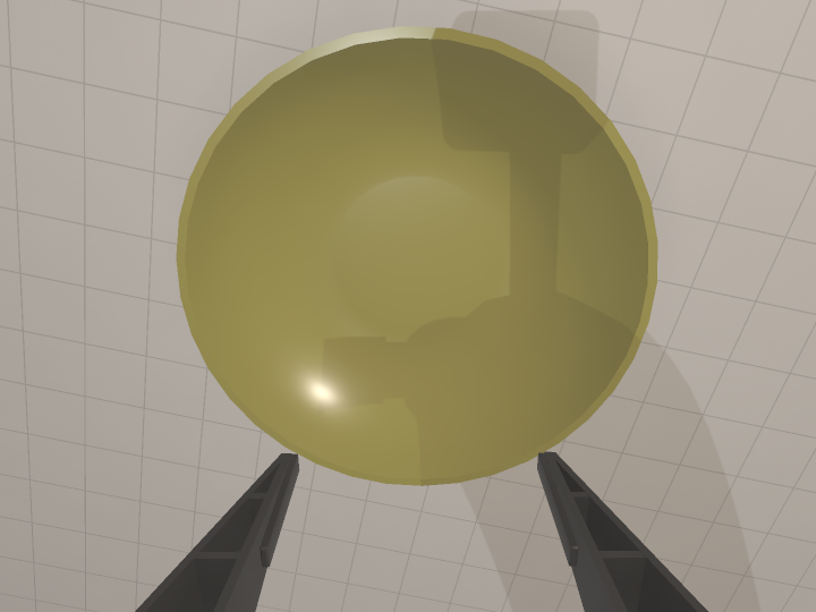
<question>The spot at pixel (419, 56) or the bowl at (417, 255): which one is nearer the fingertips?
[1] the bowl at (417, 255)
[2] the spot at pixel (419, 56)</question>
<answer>1</answer>
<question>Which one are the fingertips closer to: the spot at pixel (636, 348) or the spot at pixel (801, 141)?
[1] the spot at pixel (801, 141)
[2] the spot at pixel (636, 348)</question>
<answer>2</answer>
